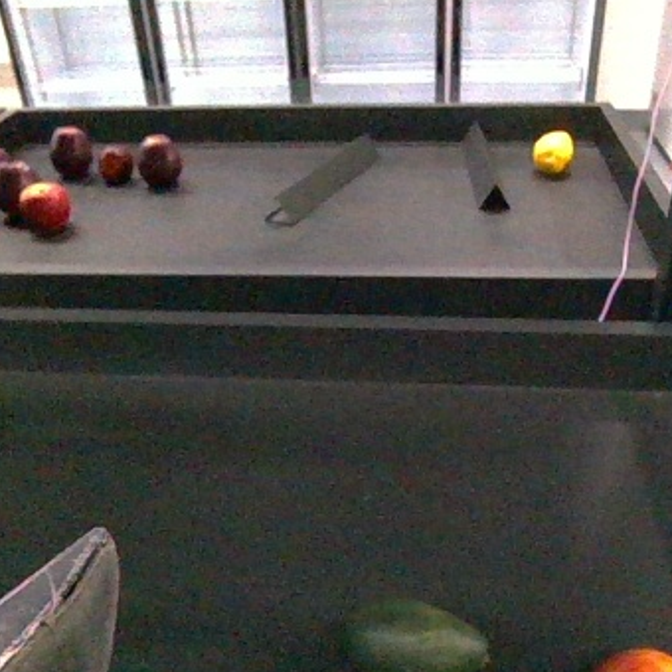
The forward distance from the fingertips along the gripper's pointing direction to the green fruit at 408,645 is 11.3 inches.
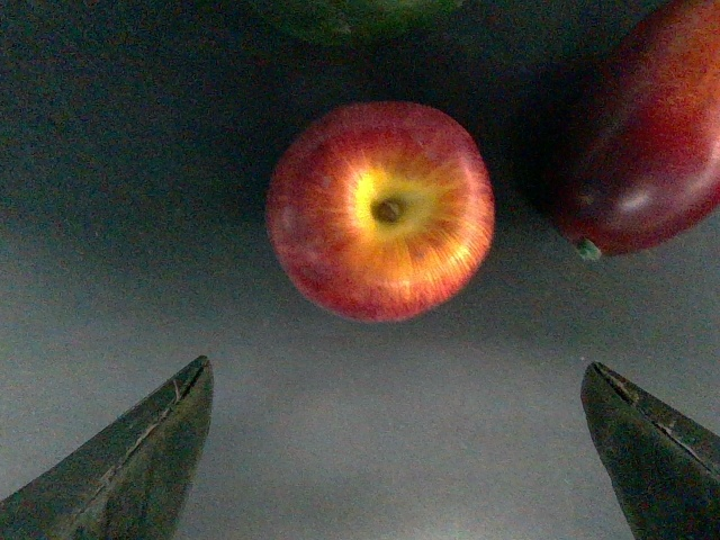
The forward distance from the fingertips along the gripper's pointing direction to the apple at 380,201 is 2.1 inches.
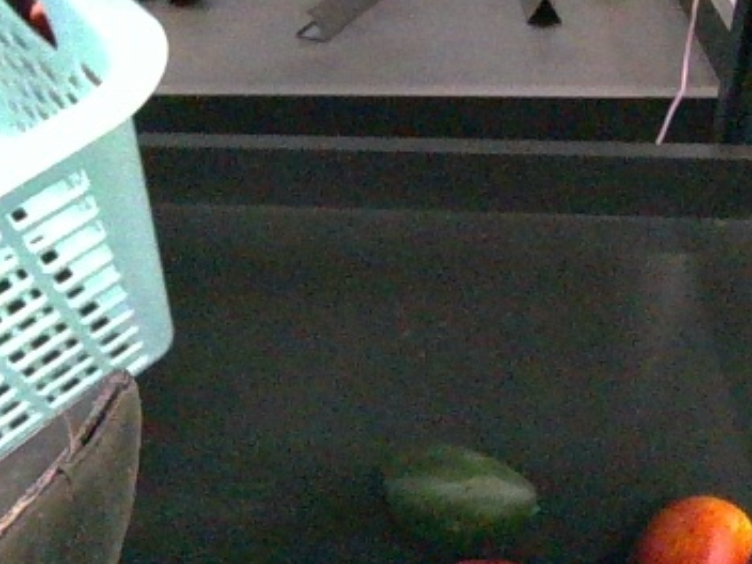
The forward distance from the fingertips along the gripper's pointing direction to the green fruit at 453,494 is 11.3 inches.
